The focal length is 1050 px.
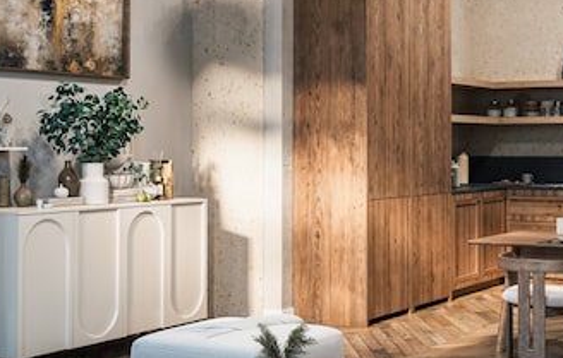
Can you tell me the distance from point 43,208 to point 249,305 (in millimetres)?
2459

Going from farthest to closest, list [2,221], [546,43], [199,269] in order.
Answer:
[546,43], [199,269], [2,221]

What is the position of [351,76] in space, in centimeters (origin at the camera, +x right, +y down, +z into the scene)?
(54, -80, 810)

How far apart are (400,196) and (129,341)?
8.17 feet

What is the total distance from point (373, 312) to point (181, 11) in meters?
2.89

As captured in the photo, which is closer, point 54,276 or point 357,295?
point 54,276

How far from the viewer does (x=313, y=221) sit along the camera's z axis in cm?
831

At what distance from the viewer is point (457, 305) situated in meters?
9.16

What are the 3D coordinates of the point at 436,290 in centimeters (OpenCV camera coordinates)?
(135, 97, 912)

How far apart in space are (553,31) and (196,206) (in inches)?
199

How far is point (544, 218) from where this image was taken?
10.4 metres

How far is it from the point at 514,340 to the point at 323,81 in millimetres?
2466

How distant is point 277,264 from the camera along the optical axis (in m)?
8.36

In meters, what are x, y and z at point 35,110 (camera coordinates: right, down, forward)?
(-1.67, -0.47, 7.22)

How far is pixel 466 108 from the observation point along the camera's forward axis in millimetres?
11258

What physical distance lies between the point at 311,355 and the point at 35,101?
303 centimetres

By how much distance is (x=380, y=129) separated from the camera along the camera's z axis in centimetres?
826

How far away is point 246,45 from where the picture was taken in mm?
8402

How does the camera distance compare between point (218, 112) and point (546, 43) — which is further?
point (546, 43)

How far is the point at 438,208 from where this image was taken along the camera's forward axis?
30.2 ft

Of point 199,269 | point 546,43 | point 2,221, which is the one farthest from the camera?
point 546,43

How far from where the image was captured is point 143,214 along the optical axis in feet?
23.6
